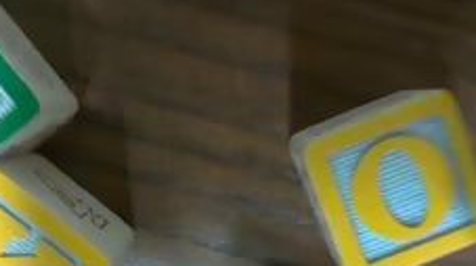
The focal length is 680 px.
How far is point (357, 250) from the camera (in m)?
0.129
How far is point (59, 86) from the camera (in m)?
0.144
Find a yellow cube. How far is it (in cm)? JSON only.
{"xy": [386, 162], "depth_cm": 12.6}
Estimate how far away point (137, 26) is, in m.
0.148
